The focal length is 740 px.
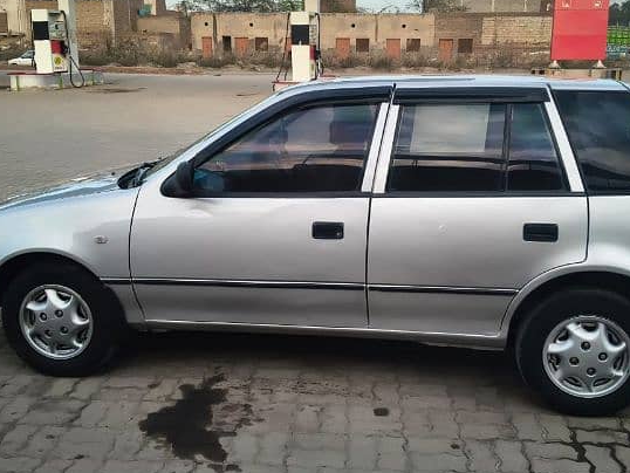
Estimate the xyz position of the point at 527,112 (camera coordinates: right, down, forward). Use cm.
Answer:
(107, -62, 365)

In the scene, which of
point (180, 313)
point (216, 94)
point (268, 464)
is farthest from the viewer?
point (216, 94)

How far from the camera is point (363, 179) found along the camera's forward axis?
3699mm

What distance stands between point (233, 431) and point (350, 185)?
132cm

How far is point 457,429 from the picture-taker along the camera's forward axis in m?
3.57

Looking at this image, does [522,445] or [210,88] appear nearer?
[522,445]

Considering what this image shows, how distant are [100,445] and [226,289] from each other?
94 cm

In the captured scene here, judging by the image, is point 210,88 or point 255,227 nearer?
point 255,227

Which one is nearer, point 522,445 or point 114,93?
point 522,445

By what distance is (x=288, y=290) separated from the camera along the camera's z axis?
12.4 ft

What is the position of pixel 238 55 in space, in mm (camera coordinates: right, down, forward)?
(-5844, -13813, 56190)

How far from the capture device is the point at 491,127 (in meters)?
3.67

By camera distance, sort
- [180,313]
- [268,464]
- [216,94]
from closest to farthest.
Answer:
1. [268,464]
2. [180,313]
3. [216,94]

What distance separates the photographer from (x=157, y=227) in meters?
3.84

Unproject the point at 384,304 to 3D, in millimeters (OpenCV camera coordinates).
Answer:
(349, 342, 3698)

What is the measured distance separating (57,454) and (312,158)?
1840 mm

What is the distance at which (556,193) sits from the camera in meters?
3.50

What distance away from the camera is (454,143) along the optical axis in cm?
370

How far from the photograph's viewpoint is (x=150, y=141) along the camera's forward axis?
13.3 m

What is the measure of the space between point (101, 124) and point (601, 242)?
46.4ft

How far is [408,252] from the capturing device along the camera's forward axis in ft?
11.8

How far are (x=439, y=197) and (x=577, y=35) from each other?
2056cm

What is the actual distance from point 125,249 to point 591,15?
21103 mm
